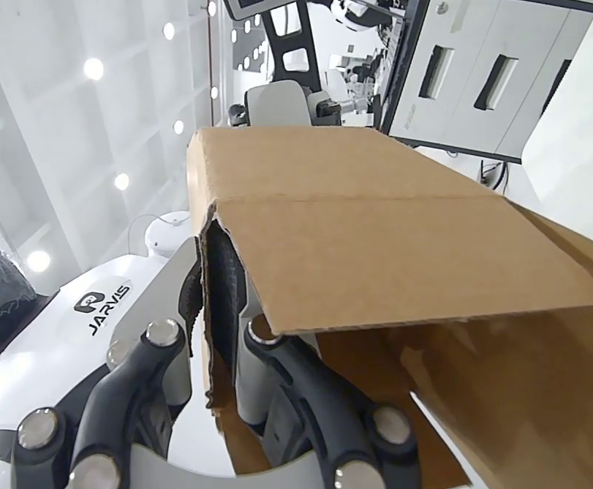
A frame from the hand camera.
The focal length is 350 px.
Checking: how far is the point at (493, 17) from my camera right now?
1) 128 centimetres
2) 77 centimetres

2)

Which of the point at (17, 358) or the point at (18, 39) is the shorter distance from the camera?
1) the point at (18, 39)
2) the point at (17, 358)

2)

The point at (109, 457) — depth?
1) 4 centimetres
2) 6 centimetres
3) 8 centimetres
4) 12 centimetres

2)

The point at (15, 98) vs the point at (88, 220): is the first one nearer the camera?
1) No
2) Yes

2)

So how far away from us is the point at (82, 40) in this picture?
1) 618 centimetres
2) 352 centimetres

2)

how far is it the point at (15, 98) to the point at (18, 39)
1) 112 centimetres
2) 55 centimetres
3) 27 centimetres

2)

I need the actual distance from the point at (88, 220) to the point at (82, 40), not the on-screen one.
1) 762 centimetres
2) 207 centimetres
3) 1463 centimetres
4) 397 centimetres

2)

